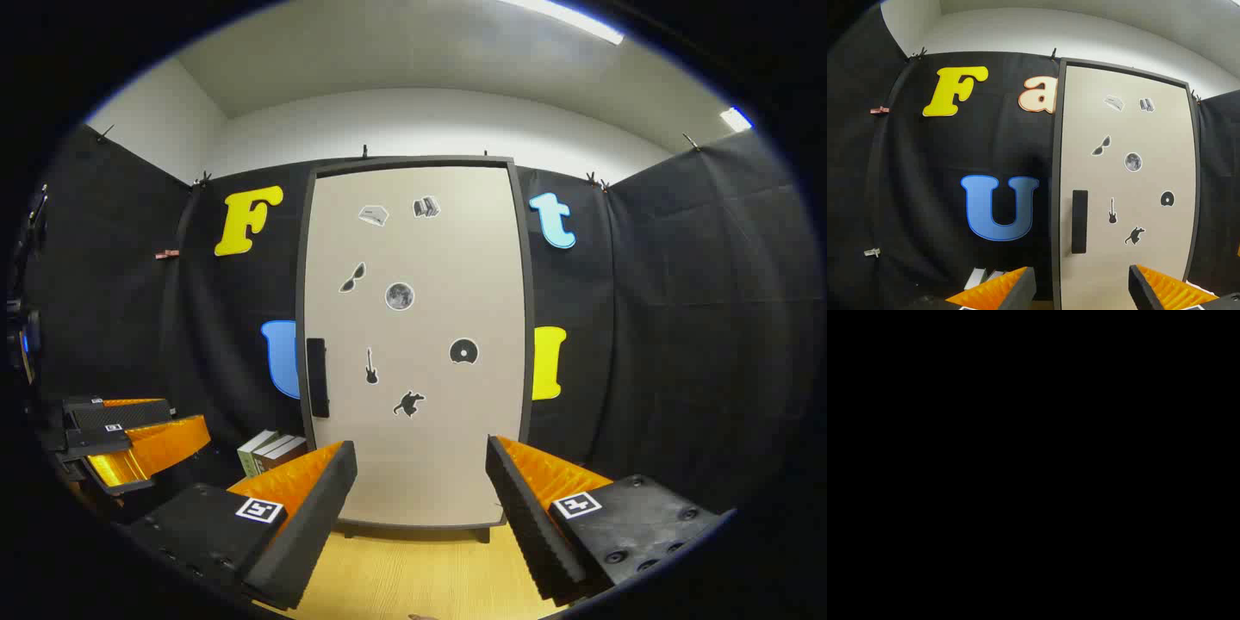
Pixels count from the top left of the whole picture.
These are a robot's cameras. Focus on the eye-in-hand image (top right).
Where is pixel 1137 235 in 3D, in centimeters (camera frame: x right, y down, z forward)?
(23.4, 21.3, 37.6)

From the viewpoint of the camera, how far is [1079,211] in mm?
376

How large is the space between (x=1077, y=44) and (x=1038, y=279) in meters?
1.523

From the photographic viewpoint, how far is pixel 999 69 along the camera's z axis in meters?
0.937

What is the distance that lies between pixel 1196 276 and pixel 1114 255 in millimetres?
1188

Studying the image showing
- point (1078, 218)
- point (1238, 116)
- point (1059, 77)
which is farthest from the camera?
point (1238, 116)

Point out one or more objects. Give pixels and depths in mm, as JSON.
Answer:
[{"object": "tall beige cabinet", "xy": [1128, 198], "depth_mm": 396}, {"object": "black vertical handle", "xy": [1080, 222], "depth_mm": 369}]

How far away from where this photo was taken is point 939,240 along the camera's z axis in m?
0.744

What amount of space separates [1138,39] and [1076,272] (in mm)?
1685

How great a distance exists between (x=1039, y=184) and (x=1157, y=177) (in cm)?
52.4

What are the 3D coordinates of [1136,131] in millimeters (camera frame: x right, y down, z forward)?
(245, -69, 427)

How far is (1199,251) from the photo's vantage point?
0.823m

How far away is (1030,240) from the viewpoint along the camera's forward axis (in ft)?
2.582

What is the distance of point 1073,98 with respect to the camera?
0.451 meters

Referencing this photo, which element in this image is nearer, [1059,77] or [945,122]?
[1059,77]

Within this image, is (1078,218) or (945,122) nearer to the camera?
(1078,218)

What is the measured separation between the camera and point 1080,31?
1.119 m

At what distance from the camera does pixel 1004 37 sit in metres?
1.036
